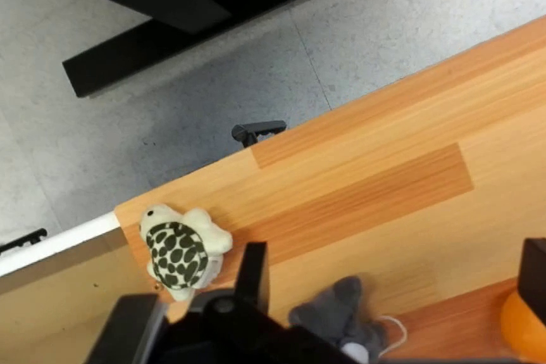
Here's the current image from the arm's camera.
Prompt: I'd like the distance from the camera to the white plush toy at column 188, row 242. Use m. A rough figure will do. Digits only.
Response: 0.29

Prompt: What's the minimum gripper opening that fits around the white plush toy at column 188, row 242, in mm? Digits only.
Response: 65

